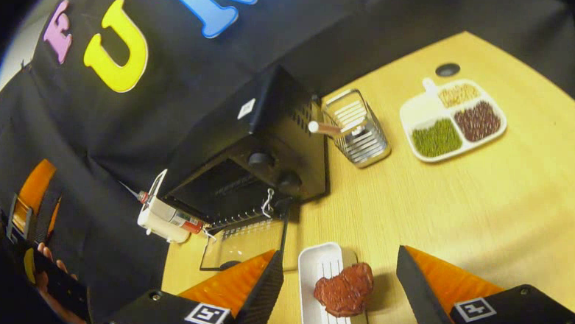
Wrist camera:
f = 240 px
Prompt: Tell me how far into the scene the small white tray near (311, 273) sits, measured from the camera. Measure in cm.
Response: 28.6 centimeters

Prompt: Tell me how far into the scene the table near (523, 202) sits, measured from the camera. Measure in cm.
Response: 15.9 centimeters

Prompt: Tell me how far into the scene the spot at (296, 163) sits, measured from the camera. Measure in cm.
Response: 34.9 centimeters

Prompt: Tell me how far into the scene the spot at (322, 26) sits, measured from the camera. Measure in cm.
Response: 45.5 centimeters

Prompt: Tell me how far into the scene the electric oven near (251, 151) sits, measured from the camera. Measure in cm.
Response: 32.3 centimeters

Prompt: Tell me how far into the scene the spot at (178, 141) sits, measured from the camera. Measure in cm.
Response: 76.0 centimeters

